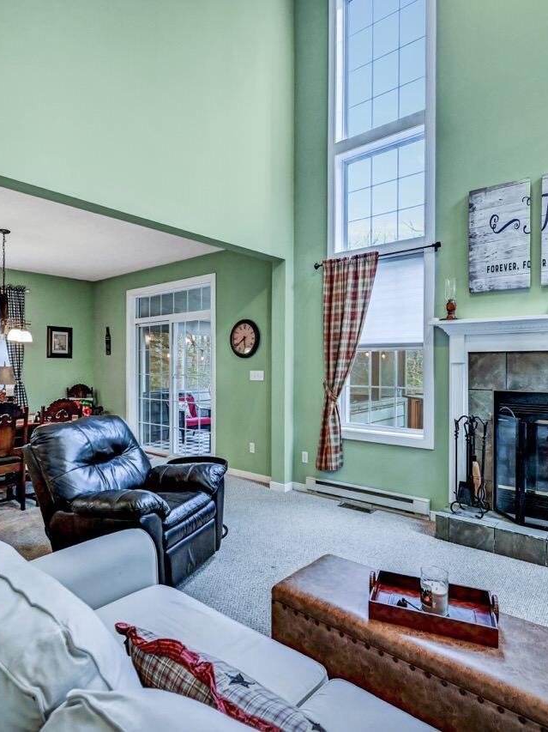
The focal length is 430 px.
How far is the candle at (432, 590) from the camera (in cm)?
158.2
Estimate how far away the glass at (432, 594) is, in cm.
158.2
